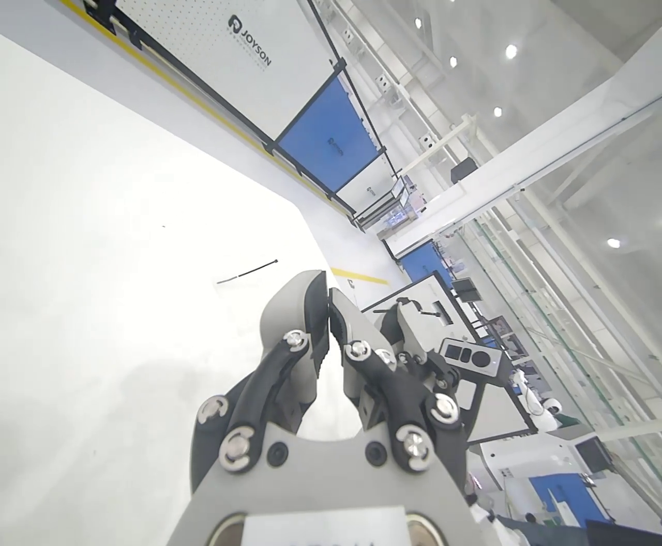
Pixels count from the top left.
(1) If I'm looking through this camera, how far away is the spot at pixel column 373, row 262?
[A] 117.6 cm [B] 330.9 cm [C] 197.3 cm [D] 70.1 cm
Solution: B
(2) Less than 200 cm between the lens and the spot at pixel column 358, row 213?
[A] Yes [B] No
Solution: B
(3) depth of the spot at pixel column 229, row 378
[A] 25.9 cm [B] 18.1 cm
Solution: A
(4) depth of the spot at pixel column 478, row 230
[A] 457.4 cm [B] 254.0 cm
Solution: A
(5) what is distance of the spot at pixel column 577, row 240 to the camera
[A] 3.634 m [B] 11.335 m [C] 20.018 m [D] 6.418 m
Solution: A
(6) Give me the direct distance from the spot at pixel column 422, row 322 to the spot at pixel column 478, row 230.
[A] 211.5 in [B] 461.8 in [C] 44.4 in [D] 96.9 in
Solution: A
